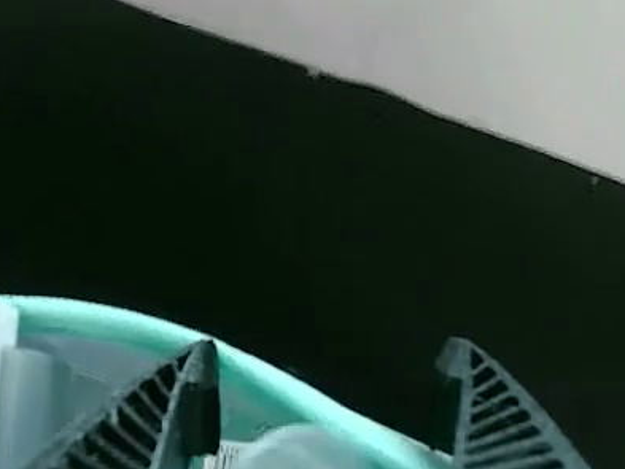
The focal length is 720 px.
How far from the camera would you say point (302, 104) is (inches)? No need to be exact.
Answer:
19 inches.
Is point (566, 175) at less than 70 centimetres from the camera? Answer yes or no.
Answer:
yes
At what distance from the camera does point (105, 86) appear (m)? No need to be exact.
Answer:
The depth is 0.50 metres.
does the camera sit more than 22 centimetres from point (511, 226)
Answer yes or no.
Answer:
yes
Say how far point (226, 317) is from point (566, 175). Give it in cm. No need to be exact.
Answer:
Straight line: 21 centimetres.
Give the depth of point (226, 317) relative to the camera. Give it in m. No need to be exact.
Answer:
Its depth is about 0.39 metres.
